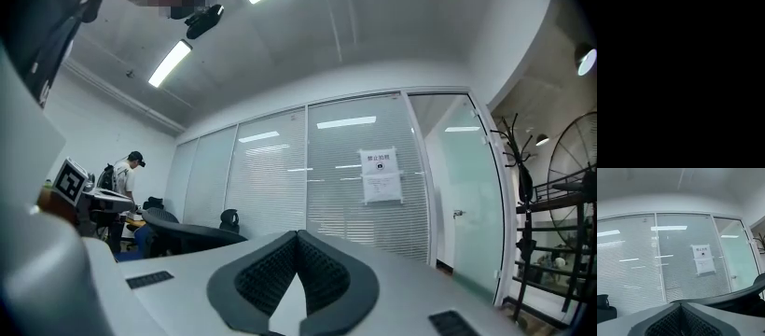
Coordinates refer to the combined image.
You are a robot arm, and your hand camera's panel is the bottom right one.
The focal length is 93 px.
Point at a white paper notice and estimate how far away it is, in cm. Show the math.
Position in the image: (703, 259)
Endpoints: (700, 244), (706, 272)
Span in pixels = √((706 − 700)² + (272 − 244)²) = 29 px
Real span ≈ 46.5 cm
Distance = focal length × real span / span in pixels = 93 × 46.5 / 29 = 149.1 cm
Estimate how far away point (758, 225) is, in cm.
178.4
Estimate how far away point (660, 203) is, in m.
1.56
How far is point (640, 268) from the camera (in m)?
1.20
